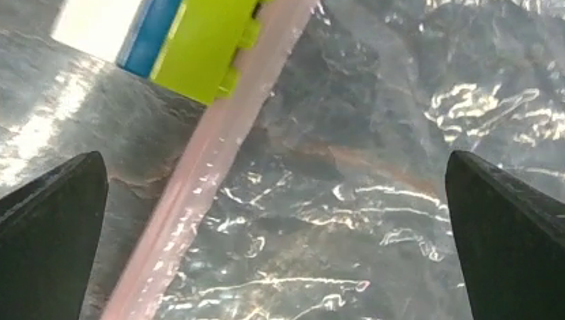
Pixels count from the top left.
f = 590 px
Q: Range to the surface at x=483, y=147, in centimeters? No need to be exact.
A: Around 21 centimeters
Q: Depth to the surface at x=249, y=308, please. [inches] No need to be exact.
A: Around 8 inches
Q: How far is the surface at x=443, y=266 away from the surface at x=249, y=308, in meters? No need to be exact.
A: Around 0.07 meters
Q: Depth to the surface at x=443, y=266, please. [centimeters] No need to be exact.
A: Around 22 centimeters
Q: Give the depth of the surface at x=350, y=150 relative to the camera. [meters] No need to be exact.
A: Around 0.21 meters
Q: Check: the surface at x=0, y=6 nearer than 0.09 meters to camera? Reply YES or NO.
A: NO
